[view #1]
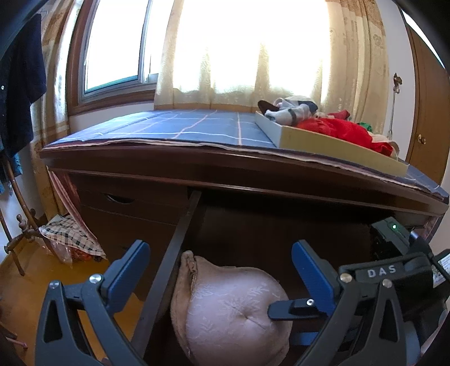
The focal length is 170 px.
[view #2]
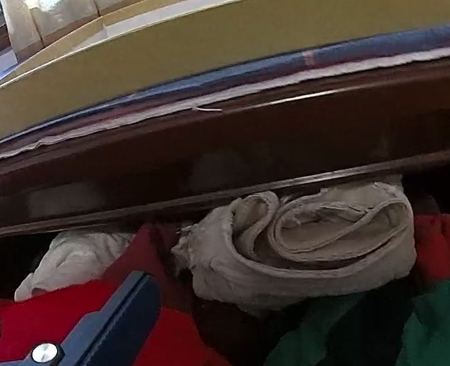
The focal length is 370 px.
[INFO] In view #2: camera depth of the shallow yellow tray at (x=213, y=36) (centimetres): 16
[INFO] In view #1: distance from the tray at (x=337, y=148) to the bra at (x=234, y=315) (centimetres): 23
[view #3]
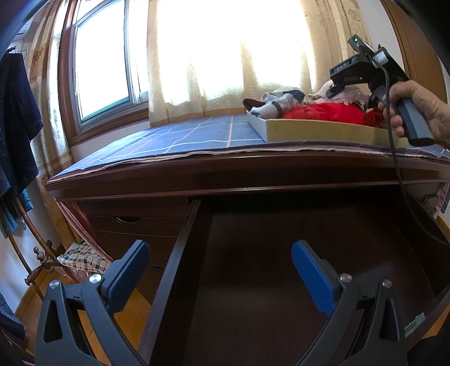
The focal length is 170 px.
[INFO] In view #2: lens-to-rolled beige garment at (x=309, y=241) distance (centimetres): 16
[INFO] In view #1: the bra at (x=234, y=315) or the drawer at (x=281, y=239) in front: bra
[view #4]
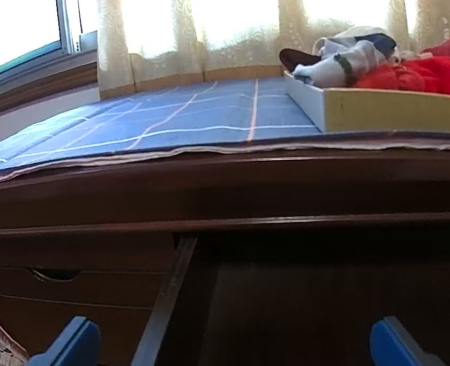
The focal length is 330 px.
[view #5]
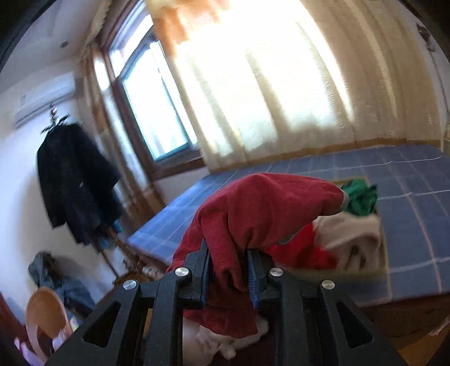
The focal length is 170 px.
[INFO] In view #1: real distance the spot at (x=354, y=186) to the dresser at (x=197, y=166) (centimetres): 22
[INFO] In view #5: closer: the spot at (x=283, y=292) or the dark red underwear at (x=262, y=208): spot at (x=283, y=292)
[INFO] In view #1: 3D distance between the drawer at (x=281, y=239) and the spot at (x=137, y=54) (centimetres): 111
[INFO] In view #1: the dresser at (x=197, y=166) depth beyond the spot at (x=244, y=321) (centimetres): 10
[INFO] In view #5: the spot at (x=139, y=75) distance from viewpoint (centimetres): 102
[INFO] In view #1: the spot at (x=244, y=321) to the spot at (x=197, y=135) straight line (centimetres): 22
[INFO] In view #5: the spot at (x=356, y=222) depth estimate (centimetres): 18
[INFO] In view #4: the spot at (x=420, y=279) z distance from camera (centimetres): 27
